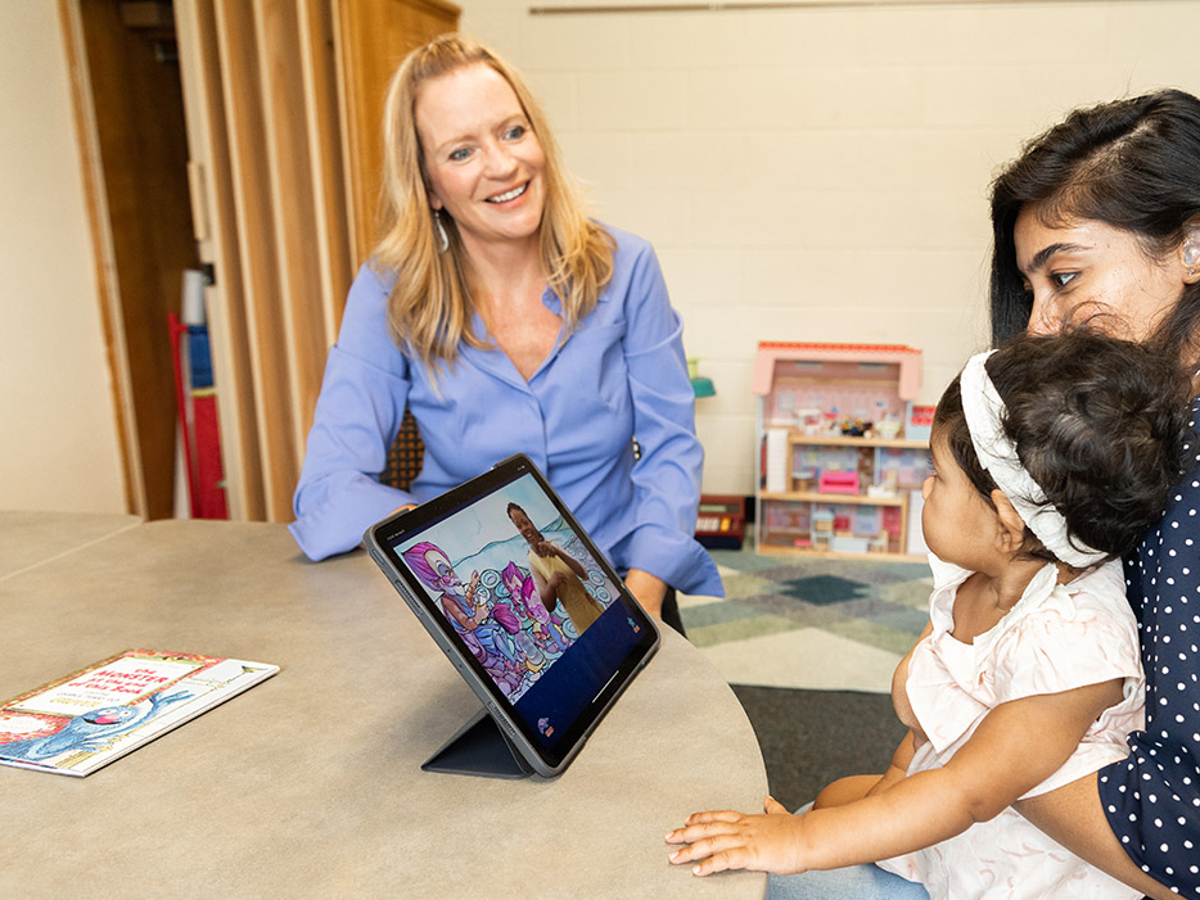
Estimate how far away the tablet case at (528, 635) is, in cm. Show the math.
Edge pixels: (425, 502), (561, 773)
True size ≈ 26.1 cm
Apparent size = √((561 − 425)² + (773 − 502)²) = 303 px
Focal length ≈ 980 px
Distance = focal length × true size ÷ apparent size = 980 × 26.1 ÷ 303 = 84.4 cm
